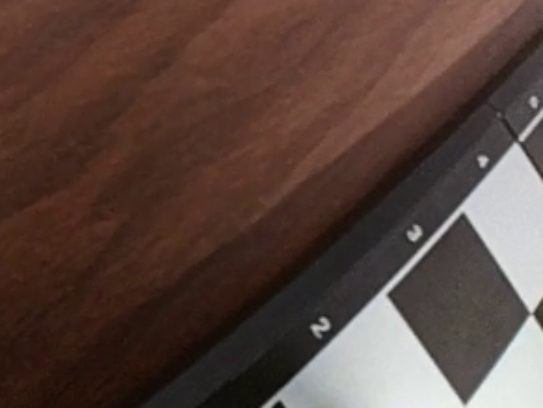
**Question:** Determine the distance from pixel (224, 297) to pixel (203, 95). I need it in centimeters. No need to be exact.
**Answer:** 4 centimetres

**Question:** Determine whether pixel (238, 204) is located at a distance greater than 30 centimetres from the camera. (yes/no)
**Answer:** No

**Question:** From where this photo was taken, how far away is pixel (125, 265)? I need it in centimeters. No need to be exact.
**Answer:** 12 centimetres

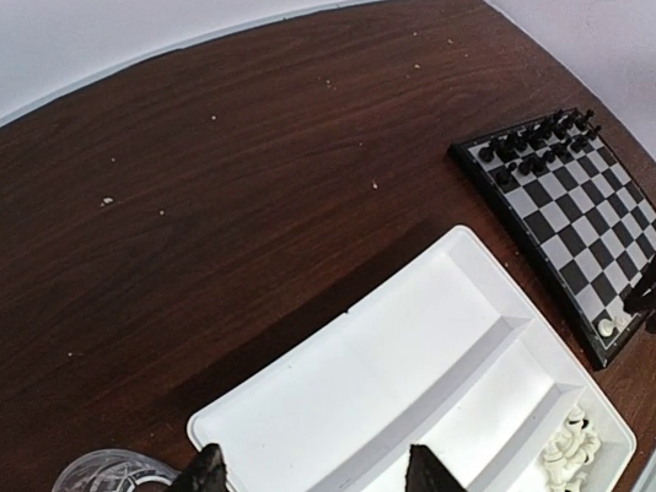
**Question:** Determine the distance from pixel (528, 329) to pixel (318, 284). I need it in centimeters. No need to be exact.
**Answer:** 19 centimetres

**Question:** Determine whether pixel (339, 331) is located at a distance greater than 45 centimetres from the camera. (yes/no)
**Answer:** No

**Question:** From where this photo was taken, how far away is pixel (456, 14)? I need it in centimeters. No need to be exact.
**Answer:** 62 centimetres

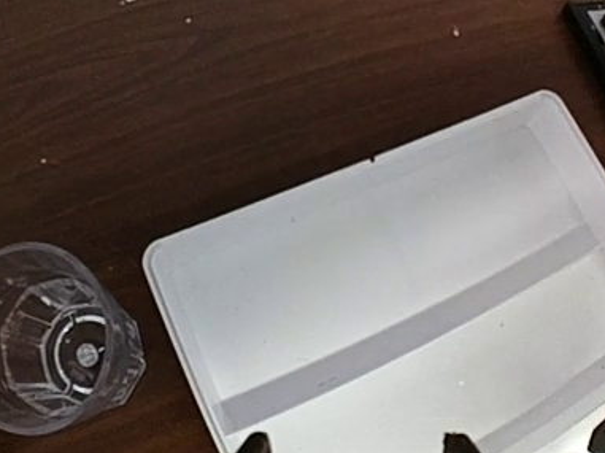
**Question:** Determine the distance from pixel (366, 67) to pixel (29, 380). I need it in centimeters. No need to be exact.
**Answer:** 29 centimetres

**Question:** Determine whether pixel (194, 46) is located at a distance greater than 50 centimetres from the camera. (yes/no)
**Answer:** No

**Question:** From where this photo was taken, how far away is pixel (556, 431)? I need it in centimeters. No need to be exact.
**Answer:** 28 centimetres

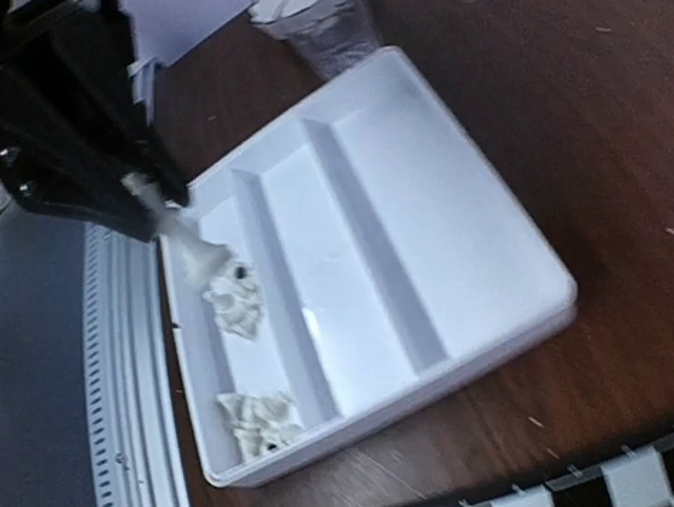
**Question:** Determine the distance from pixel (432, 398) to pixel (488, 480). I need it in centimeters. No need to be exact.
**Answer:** 6 centimetres

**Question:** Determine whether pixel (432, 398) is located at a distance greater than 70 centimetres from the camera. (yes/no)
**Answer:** No

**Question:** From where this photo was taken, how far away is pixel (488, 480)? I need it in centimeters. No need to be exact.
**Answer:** 26 centimetres

